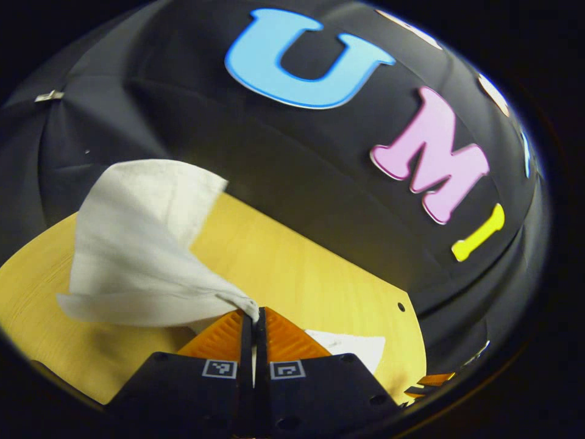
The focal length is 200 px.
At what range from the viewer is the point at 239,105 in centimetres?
35.8

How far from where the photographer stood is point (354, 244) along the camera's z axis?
0.58 metres

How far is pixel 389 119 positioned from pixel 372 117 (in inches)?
1.48

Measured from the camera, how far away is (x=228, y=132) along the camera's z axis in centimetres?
42.2

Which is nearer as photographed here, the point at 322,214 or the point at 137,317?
the point at 137,317

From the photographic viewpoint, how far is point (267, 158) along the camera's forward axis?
46.7 cm

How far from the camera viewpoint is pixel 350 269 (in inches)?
23.95

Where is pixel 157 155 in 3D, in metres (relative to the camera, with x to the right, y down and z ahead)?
(-0.427, -0.244, 0.492)

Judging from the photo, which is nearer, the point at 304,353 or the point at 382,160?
the point at 304,353

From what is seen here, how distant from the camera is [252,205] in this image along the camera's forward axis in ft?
1.96

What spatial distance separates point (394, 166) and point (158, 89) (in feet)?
2.04

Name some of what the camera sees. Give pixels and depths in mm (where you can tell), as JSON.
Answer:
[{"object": "yellow wooden table", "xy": [304, 274], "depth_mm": 468}, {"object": "white cloth trousers", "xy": [139, 244]}]

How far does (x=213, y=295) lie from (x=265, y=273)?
28.3 centimetres

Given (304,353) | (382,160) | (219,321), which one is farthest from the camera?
(382,160)

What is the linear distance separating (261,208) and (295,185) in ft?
0.51

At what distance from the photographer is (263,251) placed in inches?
18.31

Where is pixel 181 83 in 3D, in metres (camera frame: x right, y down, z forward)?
(-0.242, -0.381, 0.303)

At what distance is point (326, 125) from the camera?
0.37 meters
